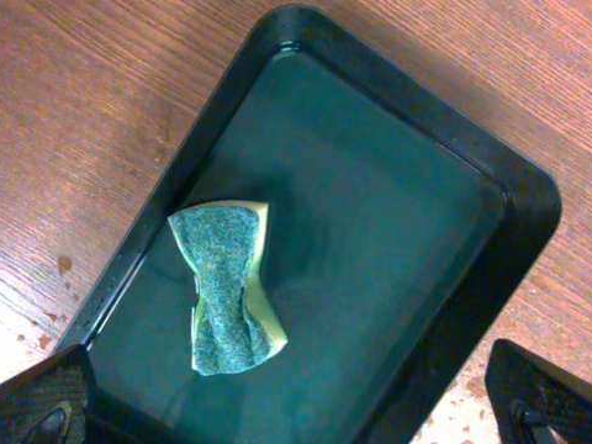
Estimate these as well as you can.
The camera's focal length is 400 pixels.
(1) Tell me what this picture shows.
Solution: A teal and pale yellow sponge lies in a dark tray on a wood-grained surface, with gripper fingers at the lower corners.
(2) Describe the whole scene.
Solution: A dark rectangular tray sits at an angle on a brown wood-grained surface that has some worn, spotted patches. Inside the tray is a teal sponge with pale yellow sides and a narrow middle. Dark gripper fingers show at the bottom left and bottom right corners.
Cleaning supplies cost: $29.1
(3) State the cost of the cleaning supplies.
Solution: The cleaning supplies cost $29.1.
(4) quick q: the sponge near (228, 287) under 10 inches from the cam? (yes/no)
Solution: yes
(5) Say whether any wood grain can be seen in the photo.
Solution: Yes, it can.
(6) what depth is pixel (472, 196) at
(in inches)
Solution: About 9.8 inches.
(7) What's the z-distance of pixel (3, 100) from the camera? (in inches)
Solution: Looks like 9.0 inches.
